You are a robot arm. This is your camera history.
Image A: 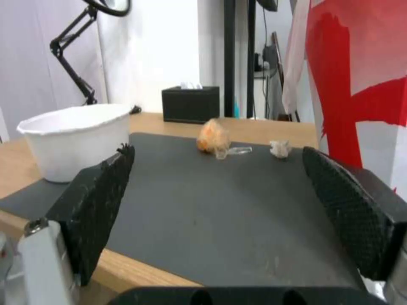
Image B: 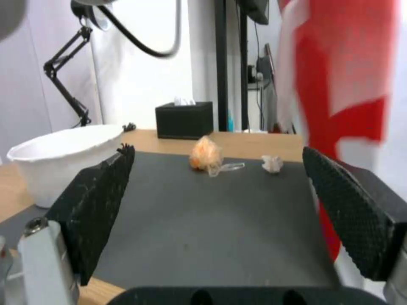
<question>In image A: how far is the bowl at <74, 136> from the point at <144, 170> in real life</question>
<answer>14.6 centimetres</answer>
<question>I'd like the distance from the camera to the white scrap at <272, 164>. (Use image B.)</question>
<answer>47.8 centimetres</answer>
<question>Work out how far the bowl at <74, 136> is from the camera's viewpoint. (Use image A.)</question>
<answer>38.7 centimetres</answer>
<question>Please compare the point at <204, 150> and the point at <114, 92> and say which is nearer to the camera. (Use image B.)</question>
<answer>The point at <204, 150></answer>
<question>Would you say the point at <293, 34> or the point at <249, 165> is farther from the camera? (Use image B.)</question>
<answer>The point at <249, 165></answer>
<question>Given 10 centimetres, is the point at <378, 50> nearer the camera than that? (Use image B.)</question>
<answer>No</answer>
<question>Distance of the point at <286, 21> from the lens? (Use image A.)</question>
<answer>241.4 centimetres</answer>
